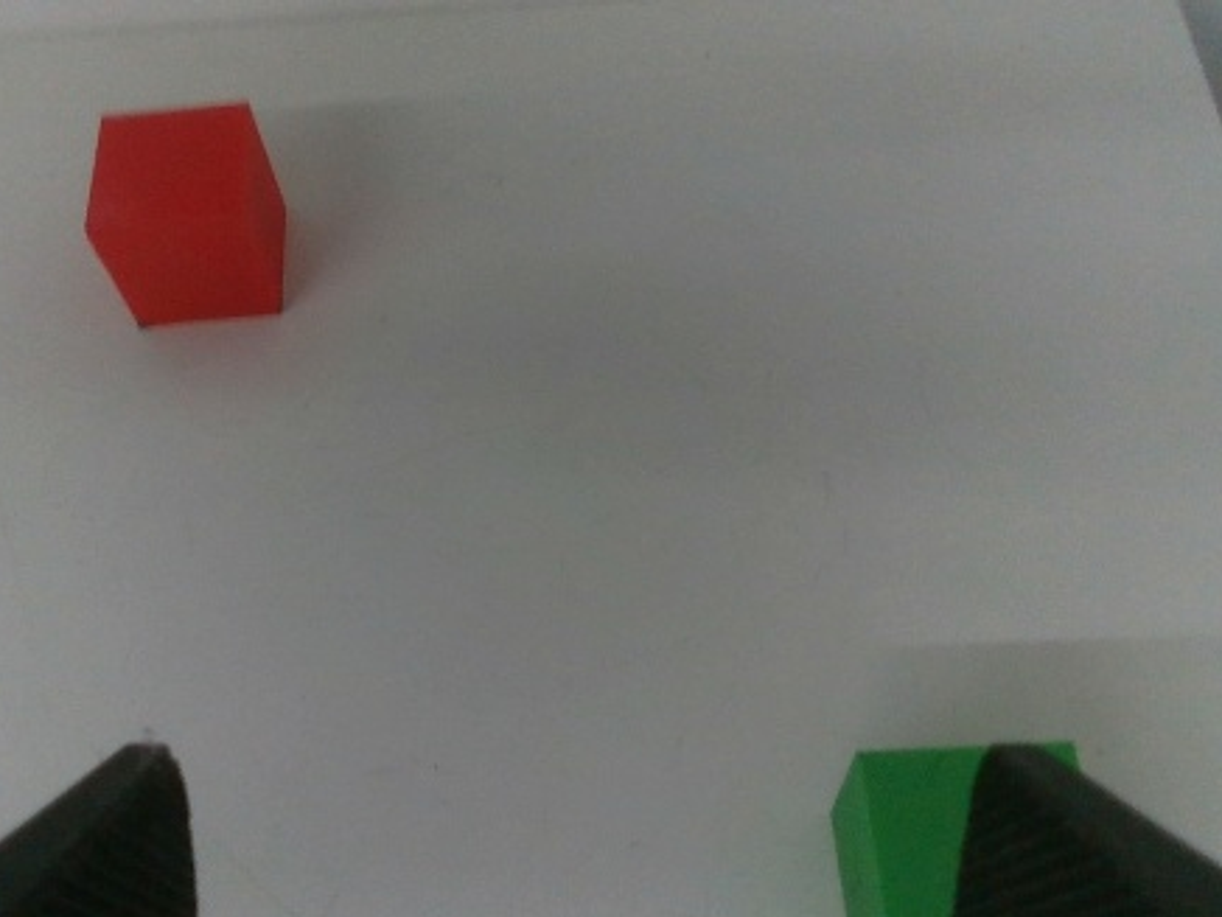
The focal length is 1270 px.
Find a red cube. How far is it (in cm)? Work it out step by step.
Location: (186, 214)
Opposite edges: (175, 111), (196, 320)
Size in the image = sqrt((196 - 175)**2 + (320 - 111)**2) = 210 px
Physical size ~ 6.9 cm
Depth = focal length * physical size / size in the image = 1270 * 6.9 / 210 = 41.7 cm
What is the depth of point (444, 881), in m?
0.342
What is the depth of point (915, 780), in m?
0.295
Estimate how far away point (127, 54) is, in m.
0.509
